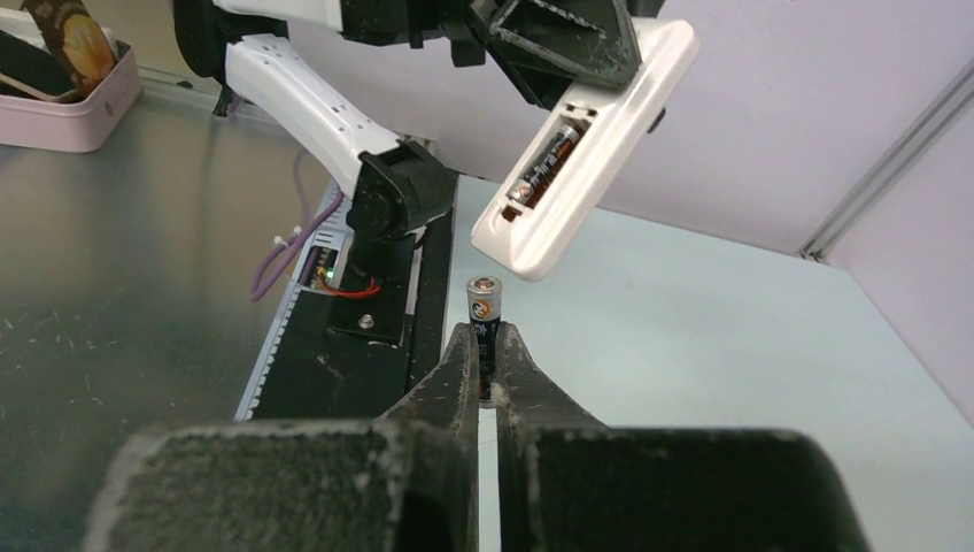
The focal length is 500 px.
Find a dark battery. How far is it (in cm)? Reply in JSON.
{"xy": [542, 169], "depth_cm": 22.4}
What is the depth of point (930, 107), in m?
0.751
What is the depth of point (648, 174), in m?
0.832
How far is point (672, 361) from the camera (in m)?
0.570
